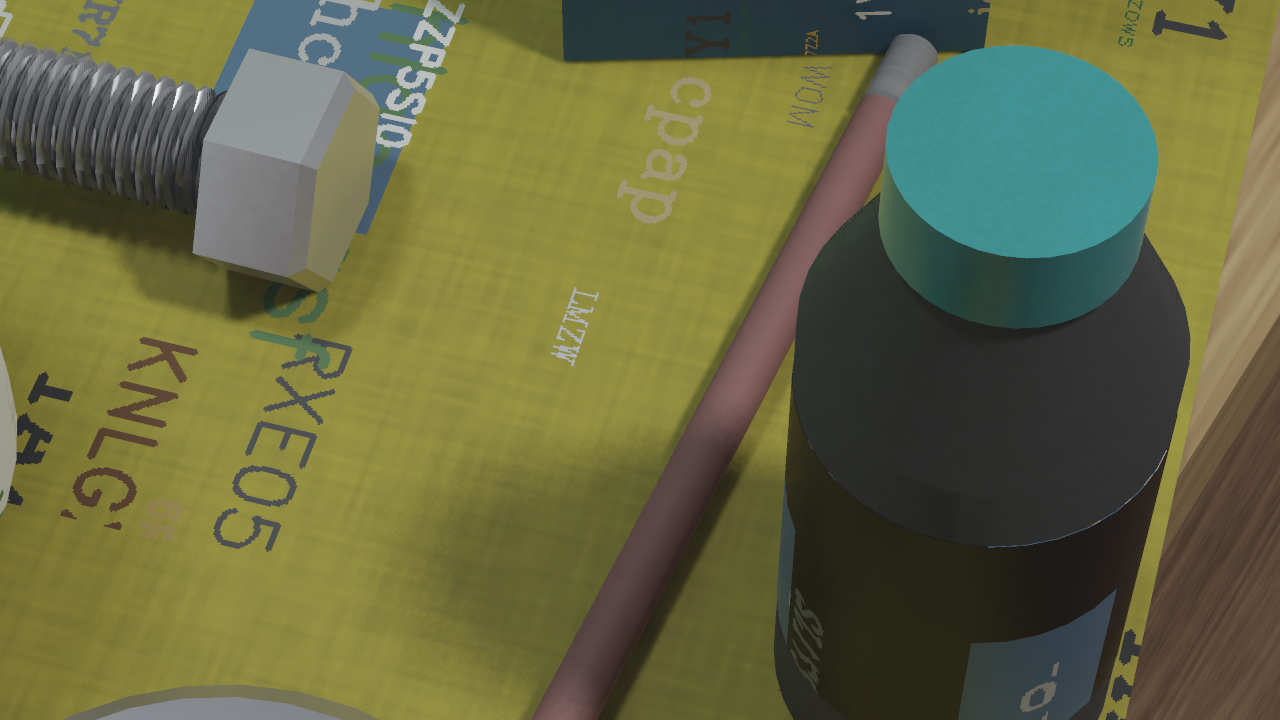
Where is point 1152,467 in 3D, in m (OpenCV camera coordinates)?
(0.061, 0.013, 0.375)

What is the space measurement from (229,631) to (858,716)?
0.09 m

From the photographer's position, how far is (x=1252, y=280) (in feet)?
1.56

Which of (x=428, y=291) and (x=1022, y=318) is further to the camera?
(x=428, y=291)

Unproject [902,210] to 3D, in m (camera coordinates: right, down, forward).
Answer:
(0.029, -0.016, 0.345)

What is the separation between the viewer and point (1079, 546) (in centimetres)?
37.5

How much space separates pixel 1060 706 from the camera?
1.348 ft

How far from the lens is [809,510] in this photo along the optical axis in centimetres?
38.9

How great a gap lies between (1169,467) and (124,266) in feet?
0.52

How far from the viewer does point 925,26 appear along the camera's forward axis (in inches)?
19.52

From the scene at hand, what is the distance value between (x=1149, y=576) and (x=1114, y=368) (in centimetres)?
9.5

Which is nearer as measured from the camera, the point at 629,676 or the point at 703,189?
the point at 629,676

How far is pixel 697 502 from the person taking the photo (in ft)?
1.46

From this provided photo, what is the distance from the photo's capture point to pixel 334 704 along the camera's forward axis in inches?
15.69

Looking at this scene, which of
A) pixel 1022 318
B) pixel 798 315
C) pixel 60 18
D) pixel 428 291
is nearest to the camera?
pixel 1022 318

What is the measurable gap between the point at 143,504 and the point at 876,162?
0.12 m

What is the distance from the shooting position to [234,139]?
452mm
